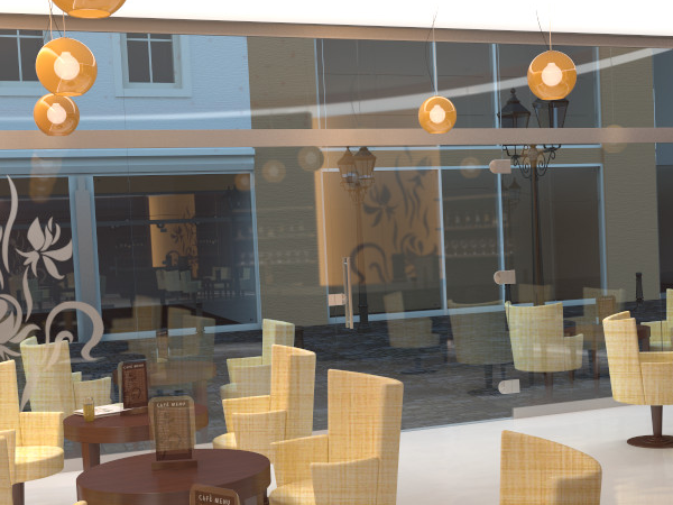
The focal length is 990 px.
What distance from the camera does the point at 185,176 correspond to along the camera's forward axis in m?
8.12

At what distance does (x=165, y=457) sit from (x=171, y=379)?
349cm

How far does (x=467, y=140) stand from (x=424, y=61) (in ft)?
2.59

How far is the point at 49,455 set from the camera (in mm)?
6199

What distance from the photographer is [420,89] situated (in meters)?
8.71

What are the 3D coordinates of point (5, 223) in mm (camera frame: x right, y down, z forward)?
(-2498, -212, 7720)

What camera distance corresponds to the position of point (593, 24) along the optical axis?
911 cm

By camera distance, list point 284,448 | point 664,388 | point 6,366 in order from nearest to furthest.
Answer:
point 284,448
point 6,366
point 664,388

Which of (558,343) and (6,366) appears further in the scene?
(558,343)

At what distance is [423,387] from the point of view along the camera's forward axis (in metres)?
8.71

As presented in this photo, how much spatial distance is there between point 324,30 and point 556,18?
7.16ft

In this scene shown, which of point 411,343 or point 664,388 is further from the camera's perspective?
point 411,343

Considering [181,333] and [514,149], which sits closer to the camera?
[181,333]

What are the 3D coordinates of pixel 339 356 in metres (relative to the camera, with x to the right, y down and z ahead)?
(0.03, 0.89, 8.48)

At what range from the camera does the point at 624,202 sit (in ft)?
30.5

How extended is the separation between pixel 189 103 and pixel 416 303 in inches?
101

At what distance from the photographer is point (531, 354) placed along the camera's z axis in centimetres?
901

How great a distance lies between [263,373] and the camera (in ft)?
27.2

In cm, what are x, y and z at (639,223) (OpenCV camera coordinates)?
(290, -28, 935)

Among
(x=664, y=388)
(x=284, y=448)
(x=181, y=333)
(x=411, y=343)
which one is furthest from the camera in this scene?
(x=411, y=343)

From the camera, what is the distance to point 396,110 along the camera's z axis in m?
8.64

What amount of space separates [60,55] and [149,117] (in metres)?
2.98

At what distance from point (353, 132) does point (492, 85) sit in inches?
55.0
